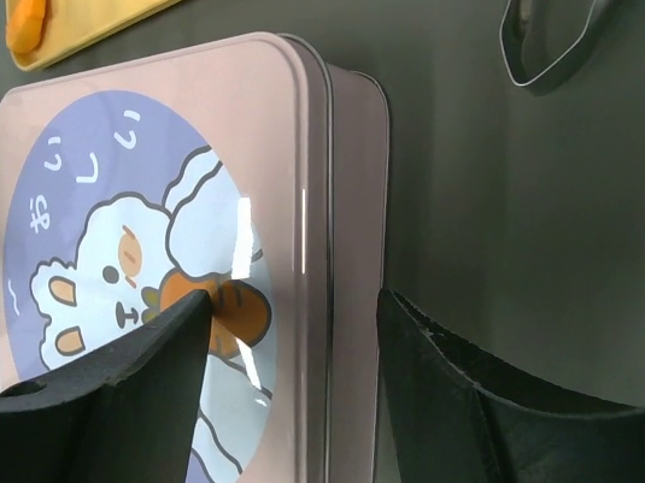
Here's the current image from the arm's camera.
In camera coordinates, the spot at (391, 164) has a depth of 0.173 meters.
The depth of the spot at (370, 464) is 0.176 meters.
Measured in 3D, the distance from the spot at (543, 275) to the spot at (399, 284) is 0.049 meters.
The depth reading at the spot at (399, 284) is 0.175 meters.
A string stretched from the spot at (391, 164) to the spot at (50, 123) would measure 0.136 meters.
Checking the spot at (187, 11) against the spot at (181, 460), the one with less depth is the spot at (181, 460).
